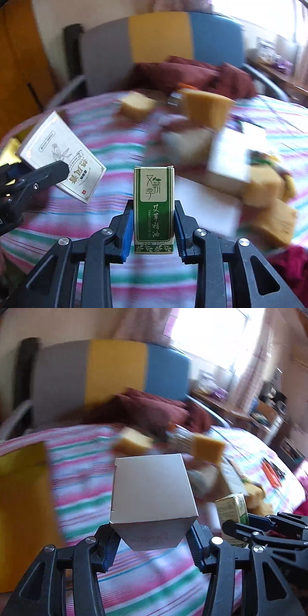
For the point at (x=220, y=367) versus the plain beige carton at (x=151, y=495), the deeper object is the point at (x=220, y=367).
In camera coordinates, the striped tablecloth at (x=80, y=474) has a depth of 26.3 cm.
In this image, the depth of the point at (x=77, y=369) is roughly 65.2 cm.
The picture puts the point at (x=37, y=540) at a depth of 14.7 cm.
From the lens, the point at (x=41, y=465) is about 23.1 cm away.
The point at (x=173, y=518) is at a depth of 7.2 cm.
